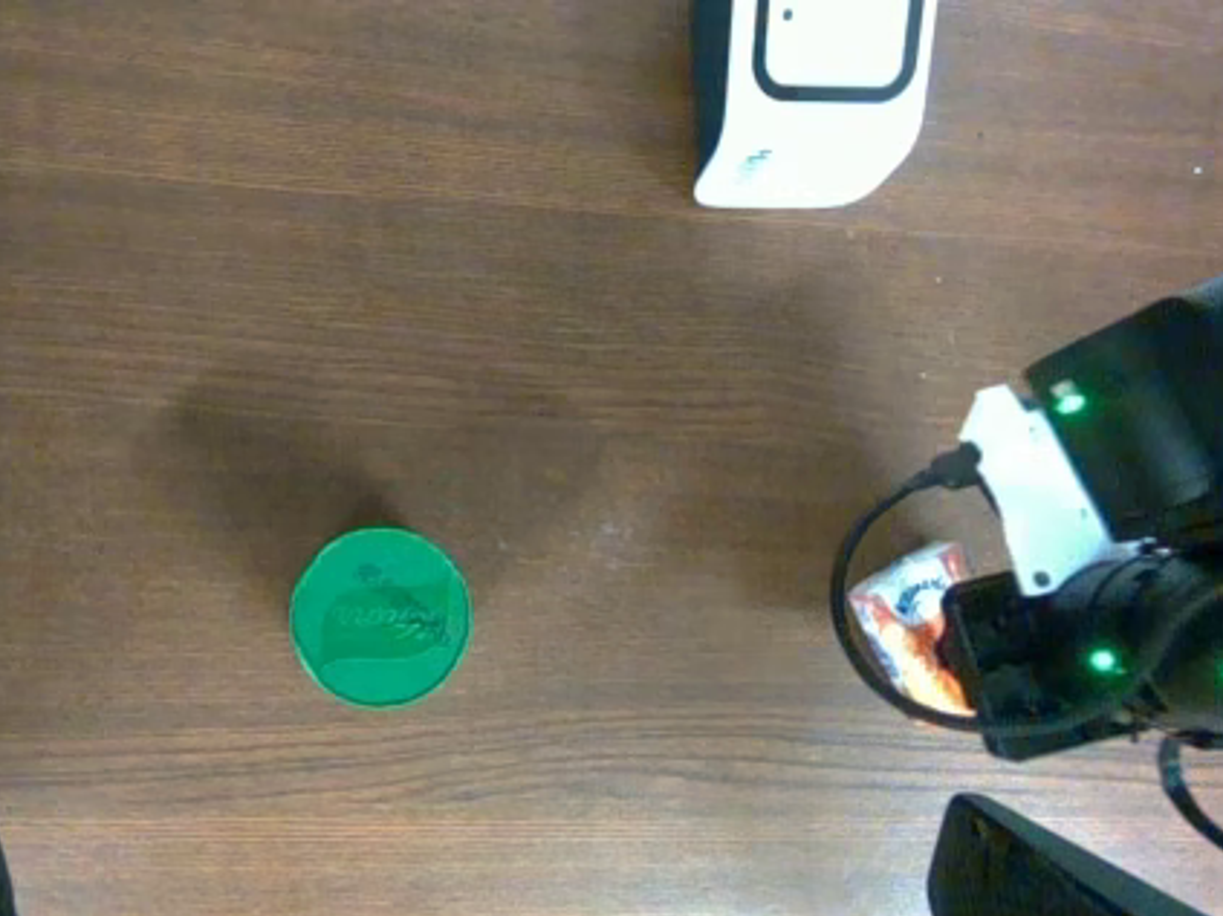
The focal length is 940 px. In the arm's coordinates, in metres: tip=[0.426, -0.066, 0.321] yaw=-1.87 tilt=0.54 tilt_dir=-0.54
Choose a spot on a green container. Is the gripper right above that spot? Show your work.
Green container: pixel (380, 616)
Spot straight below the gripper: (379, 659)
Offset right in the image ≈ 0.001 m
Offset up in the image ≈ 0.015 m
Image right, in the arm's axes = (cos(yaw), sin(yaw)) = (cos(-1.87), sin(-1.87)) = (-0.295, -0.956)
Image up, in the arm's axes = (-sin(yaw), cos(yaw)) = (0.956, -0.295)
Move = offset right × image right + offset up × image up = 0.001 × (-0.295, -0.956) + 0.015 × (0.956, -0.295) = (0.014, -0.005) m
Goal = tip + move = (0.426, -0.066) + (0.014, -0.005) = (0.440, -0.071) m
Distance to move = √(0.014² + (-0.005)²) = 0.015 m
Lined up (within 0.02 m)? 0.015 < 0.02, so yes
